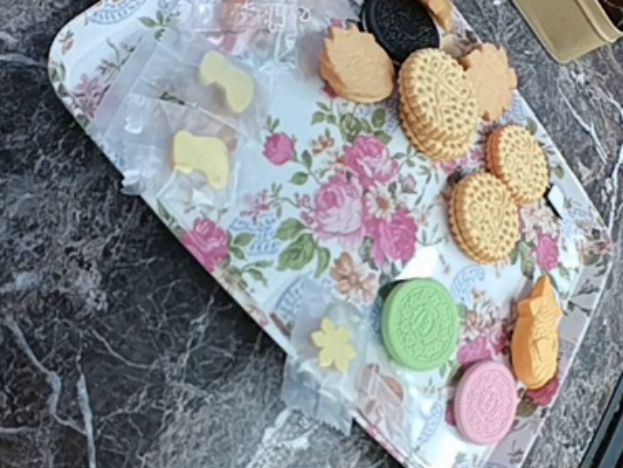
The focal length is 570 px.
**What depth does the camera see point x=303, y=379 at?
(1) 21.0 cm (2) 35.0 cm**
(1) 21.0 cm

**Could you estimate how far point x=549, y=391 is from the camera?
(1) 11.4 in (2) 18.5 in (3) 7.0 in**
(1) 11.4 in

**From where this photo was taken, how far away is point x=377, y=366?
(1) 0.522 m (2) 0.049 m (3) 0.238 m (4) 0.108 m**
(3) 0.238 m

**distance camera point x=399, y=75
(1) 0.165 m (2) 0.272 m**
(2) 0.272 m

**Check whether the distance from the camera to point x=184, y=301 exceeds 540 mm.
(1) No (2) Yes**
(1) No

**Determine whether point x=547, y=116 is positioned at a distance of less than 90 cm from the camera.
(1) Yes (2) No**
(1) Yes

